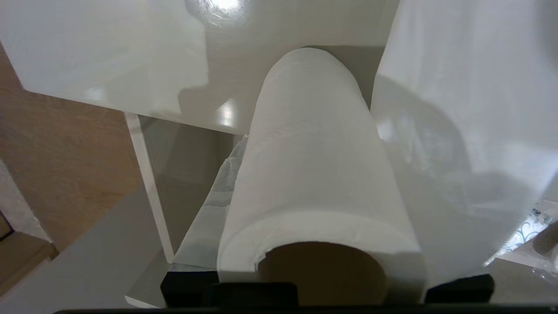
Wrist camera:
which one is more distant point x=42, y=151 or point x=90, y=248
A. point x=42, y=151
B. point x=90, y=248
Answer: A
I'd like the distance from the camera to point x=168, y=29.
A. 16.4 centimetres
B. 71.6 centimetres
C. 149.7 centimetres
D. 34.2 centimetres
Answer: A
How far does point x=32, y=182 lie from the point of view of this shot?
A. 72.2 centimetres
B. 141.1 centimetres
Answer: B
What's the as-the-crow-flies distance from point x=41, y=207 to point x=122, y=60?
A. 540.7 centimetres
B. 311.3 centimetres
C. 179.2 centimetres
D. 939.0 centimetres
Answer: C
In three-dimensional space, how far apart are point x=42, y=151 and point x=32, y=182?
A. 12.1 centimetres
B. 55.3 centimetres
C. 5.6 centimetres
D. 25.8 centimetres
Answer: D
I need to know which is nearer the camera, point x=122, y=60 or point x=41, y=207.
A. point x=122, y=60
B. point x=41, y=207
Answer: A
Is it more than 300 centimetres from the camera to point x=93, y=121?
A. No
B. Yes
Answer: A
